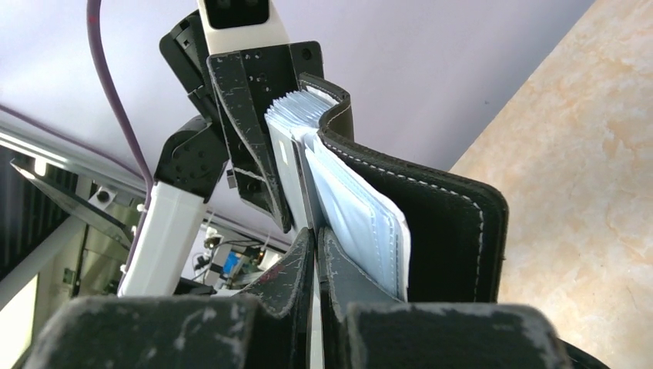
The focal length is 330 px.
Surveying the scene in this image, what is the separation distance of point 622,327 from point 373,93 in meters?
0.47

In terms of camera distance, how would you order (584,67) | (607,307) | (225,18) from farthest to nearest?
1. (584,67)
2. (607,307)
3. (225,18)

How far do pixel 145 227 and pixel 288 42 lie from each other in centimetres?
25.0

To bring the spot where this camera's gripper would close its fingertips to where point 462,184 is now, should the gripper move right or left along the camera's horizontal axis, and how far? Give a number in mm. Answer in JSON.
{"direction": "right", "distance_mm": 35}

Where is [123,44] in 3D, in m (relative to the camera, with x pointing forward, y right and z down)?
(0.563, -0.348, -0.244)

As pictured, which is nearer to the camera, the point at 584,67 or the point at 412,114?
the point at 584,67

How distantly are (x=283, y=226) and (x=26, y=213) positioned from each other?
421.9 centimetres

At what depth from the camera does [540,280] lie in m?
0.37

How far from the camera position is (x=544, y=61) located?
1.678 feet

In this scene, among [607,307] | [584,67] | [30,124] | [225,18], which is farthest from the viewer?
[30,124]

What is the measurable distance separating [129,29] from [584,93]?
2.253 ft

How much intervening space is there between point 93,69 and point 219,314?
72.6 centimetres

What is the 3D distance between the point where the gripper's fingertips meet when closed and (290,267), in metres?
0.05

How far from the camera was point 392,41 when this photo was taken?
0.56 m

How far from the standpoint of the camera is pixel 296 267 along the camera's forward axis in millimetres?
95

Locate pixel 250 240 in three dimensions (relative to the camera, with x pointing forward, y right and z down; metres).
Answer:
(0.784, -0.179, 0.126)

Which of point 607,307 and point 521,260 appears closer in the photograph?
point 607,307

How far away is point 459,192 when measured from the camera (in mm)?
76

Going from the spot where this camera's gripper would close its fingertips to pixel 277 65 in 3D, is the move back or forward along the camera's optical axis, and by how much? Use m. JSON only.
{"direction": "forward", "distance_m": 0.077}

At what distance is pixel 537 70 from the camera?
51.7cm

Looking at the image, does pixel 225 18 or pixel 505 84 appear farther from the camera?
pixel 505 84

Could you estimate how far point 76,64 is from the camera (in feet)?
1.92

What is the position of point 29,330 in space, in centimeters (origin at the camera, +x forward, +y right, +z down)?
(395.9, -357.1, 172.6)

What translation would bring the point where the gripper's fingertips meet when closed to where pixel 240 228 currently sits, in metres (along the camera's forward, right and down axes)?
(0.621, -0.195, 0.077)

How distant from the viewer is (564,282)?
34.7cm

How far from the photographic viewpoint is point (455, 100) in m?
0.61

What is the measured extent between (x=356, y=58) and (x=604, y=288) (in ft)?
1.53
